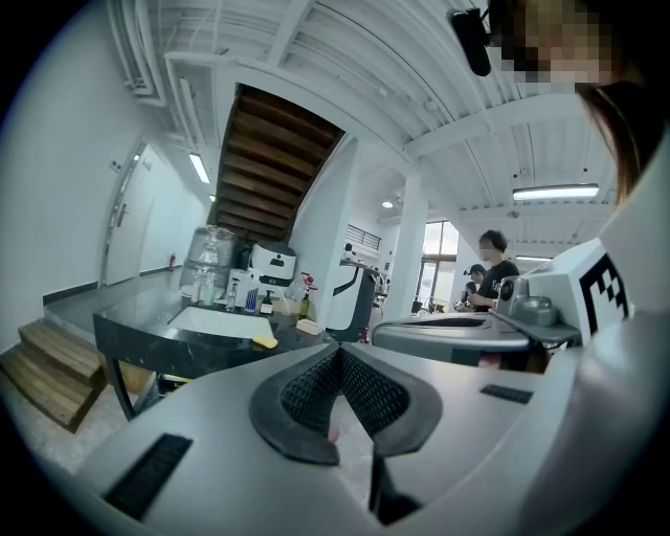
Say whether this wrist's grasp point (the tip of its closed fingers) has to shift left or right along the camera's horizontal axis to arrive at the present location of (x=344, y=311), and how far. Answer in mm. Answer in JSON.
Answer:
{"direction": "right", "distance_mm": 88}

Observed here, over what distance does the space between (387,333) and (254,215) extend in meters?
2.876

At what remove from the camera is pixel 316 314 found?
1419mm

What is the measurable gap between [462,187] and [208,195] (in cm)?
613.7

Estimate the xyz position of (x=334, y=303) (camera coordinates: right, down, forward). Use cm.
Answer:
(-2.5, 43.4, 174.2)

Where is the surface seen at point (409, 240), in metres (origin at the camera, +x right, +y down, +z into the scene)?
(0.858, -0.286, 1.746)

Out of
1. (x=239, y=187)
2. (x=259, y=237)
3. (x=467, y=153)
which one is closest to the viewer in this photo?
(x=467, y=153)

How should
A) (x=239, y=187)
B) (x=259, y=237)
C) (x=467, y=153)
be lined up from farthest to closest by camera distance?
(x=259, y=237)
(x=239, y=187)
(x=467, y=153)

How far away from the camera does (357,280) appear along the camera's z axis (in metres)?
1.887

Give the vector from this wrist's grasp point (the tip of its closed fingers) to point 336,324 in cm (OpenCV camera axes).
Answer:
(-1.0, 63.1, 163.4)

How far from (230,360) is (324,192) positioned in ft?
6.815

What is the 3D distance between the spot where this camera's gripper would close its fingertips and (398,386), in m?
0.059

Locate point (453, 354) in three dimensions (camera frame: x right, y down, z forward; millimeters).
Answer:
(69, 53, 73)

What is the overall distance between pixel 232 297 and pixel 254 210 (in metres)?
2.119

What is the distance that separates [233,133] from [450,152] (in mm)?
2668

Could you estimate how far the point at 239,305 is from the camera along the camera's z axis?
2.802ft

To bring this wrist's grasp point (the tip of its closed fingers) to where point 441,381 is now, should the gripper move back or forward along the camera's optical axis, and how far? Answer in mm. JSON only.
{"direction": "back", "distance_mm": 60}

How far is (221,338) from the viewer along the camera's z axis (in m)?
0.466

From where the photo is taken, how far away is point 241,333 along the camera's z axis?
1.867 ft

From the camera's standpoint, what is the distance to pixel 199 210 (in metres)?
3.447

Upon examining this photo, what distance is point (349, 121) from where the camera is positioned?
4.137 ft

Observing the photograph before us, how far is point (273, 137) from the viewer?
1484mm

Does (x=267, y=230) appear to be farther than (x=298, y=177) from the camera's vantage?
Yes

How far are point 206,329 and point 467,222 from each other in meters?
3.970

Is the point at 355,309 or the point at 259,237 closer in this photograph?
the point at 355,309

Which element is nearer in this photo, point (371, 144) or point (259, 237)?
point (371, 144)

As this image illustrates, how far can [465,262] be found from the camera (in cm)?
431.3
